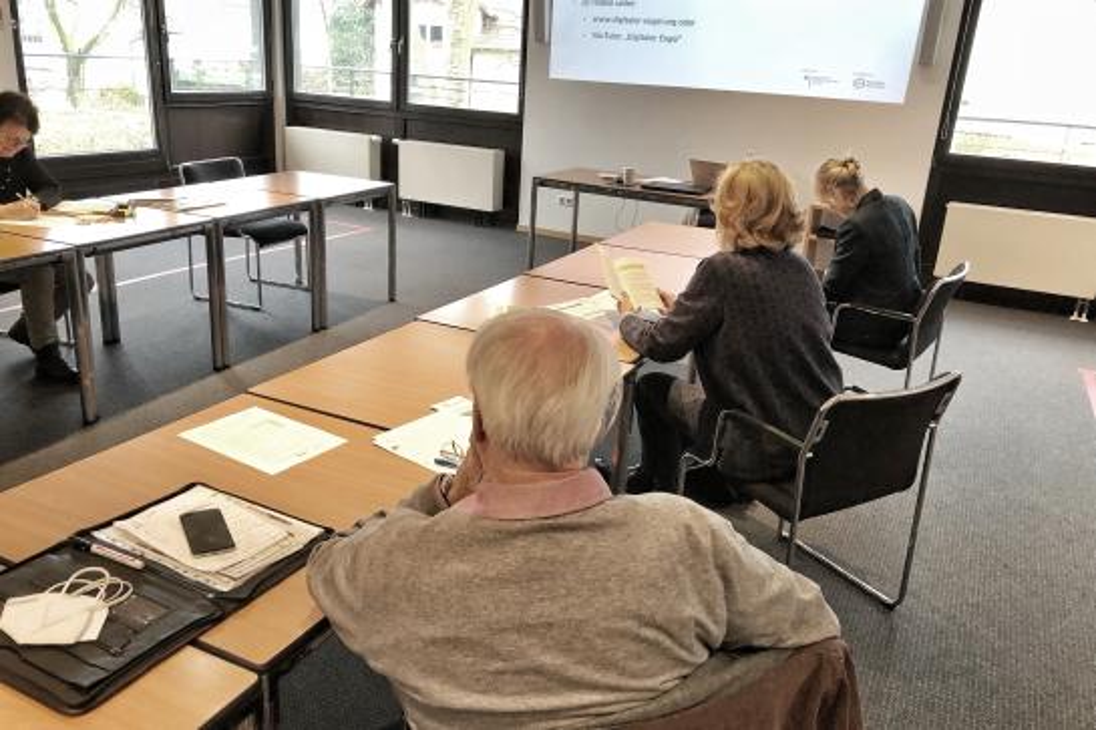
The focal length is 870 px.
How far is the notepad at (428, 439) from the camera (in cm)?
167.5
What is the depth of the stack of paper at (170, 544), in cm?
126.7
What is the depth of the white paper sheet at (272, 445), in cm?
163.7
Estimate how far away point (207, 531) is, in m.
1.262
